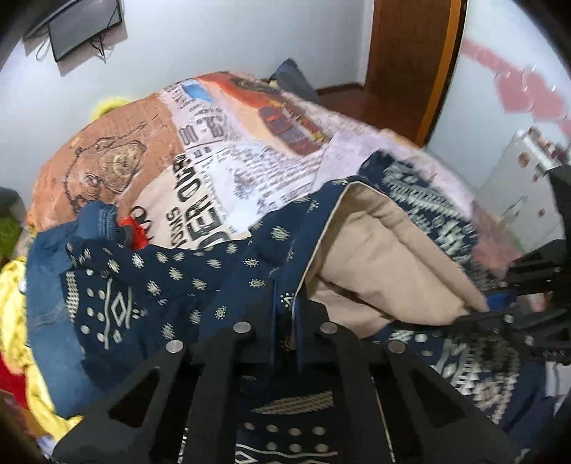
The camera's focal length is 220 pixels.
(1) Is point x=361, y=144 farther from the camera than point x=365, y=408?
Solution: Yes.
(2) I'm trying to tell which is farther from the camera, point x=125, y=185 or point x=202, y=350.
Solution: point x=125, y=185
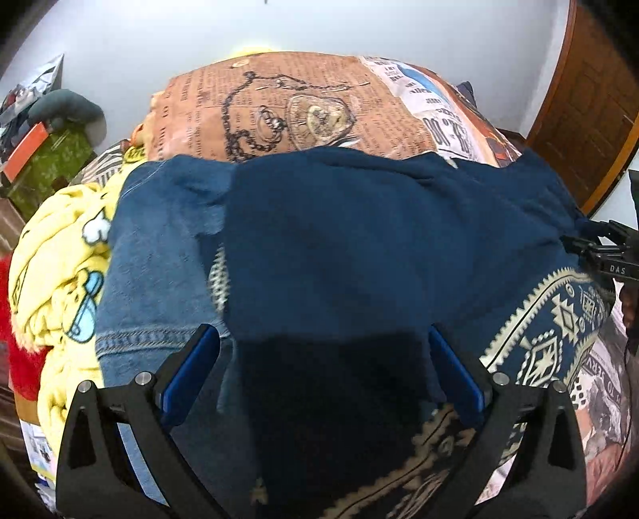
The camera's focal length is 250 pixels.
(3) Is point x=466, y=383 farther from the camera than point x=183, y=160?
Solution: No.
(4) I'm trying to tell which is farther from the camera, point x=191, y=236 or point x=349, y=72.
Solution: point x=349, y=72
